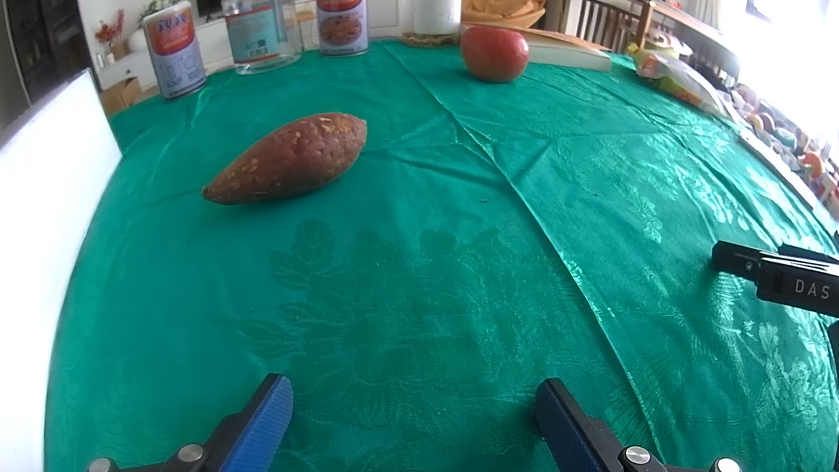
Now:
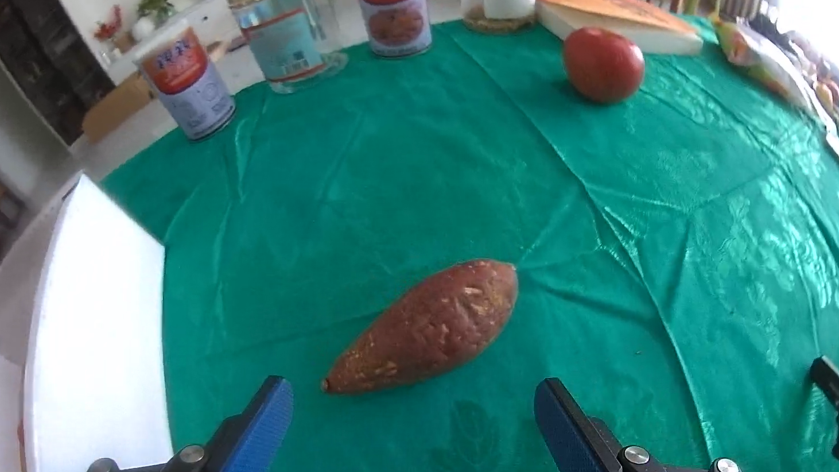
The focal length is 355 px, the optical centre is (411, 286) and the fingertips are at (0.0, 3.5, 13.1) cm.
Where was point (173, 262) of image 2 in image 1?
[124, 165]
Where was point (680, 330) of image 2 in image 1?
[531, 193]
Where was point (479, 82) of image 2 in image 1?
[393, 68]
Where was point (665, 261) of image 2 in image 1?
[520, 156]
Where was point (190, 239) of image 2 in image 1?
[144, 150]
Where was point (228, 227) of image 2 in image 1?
[176, 141]
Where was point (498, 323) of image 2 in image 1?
[343, 146]
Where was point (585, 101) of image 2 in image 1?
[477, 80]
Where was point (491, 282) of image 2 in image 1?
[341, 118]
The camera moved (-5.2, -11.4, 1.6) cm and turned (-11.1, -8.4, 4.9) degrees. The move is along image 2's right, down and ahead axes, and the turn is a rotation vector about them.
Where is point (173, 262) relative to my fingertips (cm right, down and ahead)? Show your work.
Match in image 1: (124, 165)
Lens distortion: too large to triangulate
Depth by eye ≈ 21.9 cm
Right of the camera ≈ -17.6 cm
Down from the camera ≈ -1.7 cm
From the fingertips = (right, down, depth) - fingertips = (-17.6, -1.7, 21.9) - (0.0, 3.5, 13.1) = (-17.6, -5.2, 8.8) cm
Between the fingers? no
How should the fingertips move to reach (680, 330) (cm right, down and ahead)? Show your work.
Match in image 1: (531, 193)
Lens distortion: too large to triangulate
Depth by eye ≈ 14.3 cm
Right of the camera ≈ 13.9 cm
Down from the camera ≈ 2.3 cm
From the fingertips = (right, down, depth) - fingertips = (13.9, 2.3, 14.3) - (0.0, 3.5, 13.1) = (13.9, -1.2, 1.2) cm
Between the fingers? no
